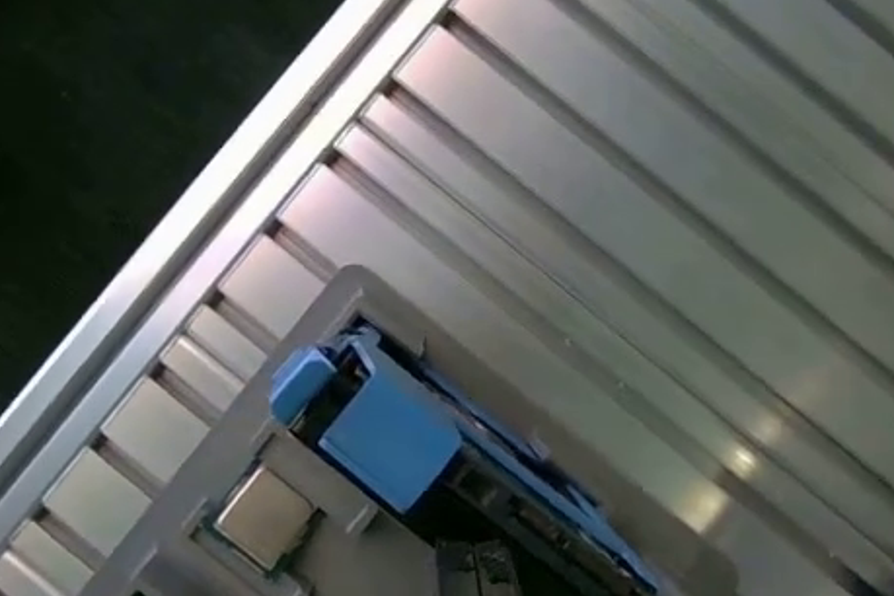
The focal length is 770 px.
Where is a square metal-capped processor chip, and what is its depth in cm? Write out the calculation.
Location: (265, 515)
Edges: (233, 492), (296, 544)
Apparent size = sqrt((296 - 233)**2 + (544 - 492)**2) = 82 px
Real size ~ 3.3 cm
Depth = focal length * real size / apparent size = 770 * 3.3 / 82 = 31.0 cm
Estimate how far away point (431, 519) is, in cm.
17.8
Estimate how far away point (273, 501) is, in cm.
31.5
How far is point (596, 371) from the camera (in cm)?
33.5
